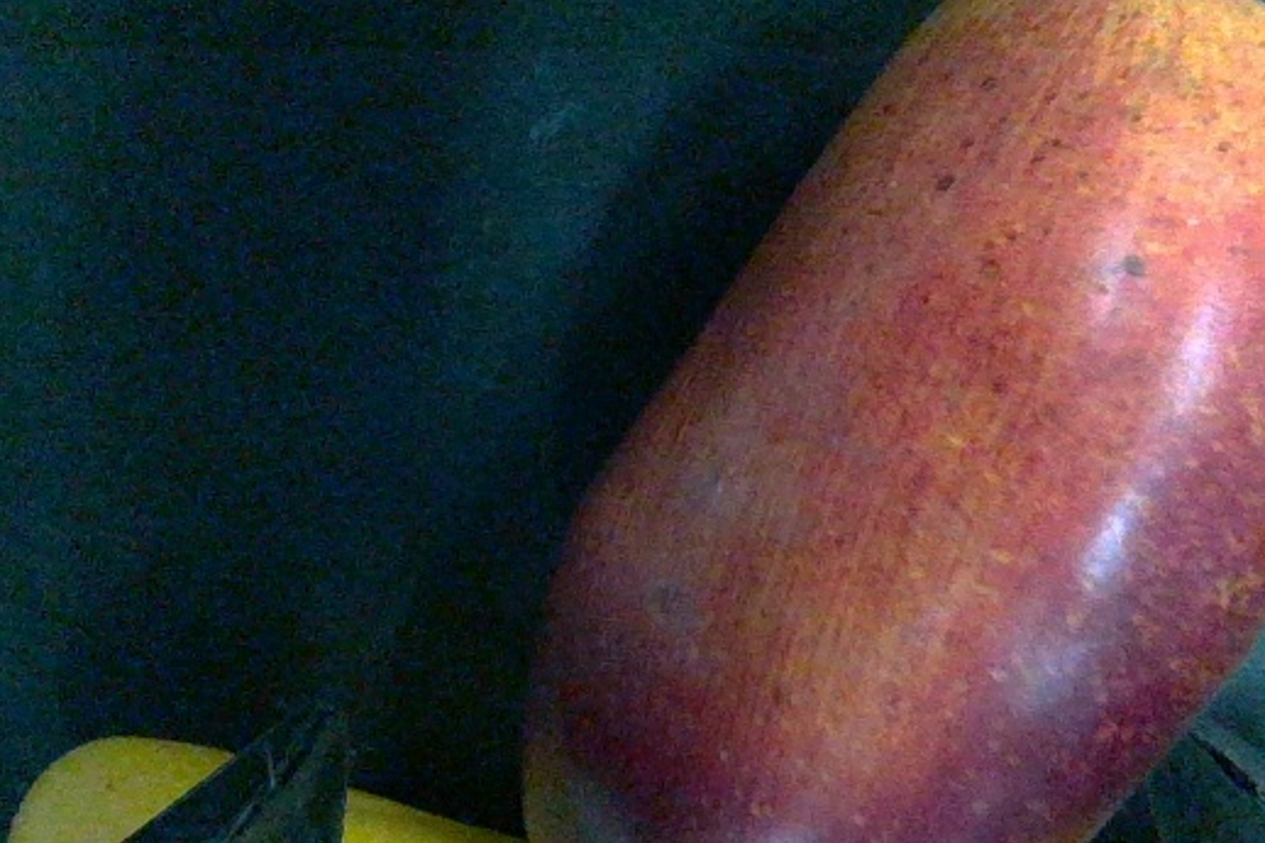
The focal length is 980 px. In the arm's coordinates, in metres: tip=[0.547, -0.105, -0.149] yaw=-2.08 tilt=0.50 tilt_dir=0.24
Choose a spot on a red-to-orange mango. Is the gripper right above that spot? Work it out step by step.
Red-to-orange mango: pixel (960, 507)
Going straight down, the gripper lands at: (743, 735)
Error right in the picture ≈ 0.021 m
Error up in the picture ≈ 0.028 m
Picture right, in the arm's axes = (cos(yaw), sin(yaw)) = (cos(-2.08), sin(-2.08)) = (-0.487, -0.873)
Picture up, in the arm's axes = (-sin(yaw), cos(yaw)) = (0.873, -0.487)
Move = error right * picture right + error up * picture up = 0.021 * (-0.487, -0.873) + 0.028 * (0.873, -0.487) = (0.014, -0.032) m
New position = tip + move = (0.547, -0.105) + (0.014, -0.032) = (0.561, -0.137) m
Distance to move = sqrt(0.014^2 + (-0.032)^2) = 0.035 m
Lined up (within 0.02 m)? 0.035 >= 0.02, so no
